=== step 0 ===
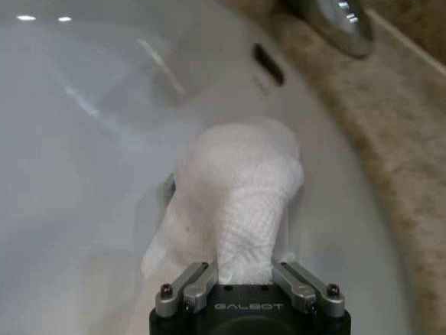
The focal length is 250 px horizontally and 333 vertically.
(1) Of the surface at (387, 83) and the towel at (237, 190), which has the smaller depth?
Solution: towel at (237, 190)
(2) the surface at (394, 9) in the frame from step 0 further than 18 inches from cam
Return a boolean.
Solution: False
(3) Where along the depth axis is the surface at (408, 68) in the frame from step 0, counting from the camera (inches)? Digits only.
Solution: 8.7
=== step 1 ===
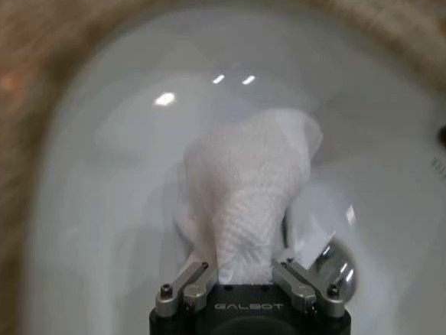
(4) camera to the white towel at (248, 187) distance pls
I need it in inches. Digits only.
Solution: 6.7
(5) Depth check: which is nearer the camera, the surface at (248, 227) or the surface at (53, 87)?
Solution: surface at (248, 227)
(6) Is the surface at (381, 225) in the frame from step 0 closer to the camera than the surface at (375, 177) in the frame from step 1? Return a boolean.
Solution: True
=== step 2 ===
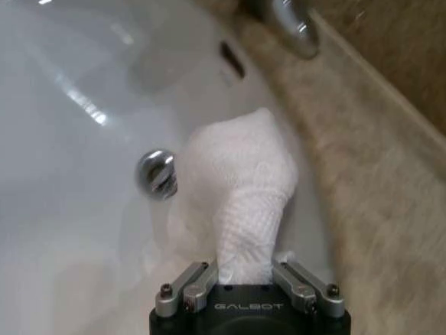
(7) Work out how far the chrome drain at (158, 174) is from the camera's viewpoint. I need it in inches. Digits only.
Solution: 13.6
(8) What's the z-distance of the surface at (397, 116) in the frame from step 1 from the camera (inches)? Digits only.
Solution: 9.1
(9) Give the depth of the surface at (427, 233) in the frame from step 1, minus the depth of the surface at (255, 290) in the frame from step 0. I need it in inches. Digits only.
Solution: 3.6
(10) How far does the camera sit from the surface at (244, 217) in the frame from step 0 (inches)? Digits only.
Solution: 6.3
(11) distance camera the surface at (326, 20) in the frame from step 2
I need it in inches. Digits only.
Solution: 11.7
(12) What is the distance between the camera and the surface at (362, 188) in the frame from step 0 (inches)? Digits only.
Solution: 6.5
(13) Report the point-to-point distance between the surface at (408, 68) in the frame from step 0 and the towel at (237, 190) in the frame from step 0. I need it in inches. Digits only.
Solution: 7.3
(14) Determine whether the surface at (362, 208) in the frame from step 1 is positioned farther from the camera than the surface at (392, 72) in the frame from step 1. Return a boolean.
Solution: True
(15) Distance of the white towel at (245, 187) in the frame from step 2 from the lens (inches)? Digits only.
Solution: 6.7
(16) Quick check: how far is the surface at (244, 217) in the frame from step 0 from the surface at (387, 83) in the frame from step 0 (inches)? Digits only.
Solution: 6.1
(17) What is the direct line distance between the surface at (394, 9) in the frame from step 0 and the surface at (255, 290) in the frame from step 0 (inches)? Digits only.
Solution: 9.7
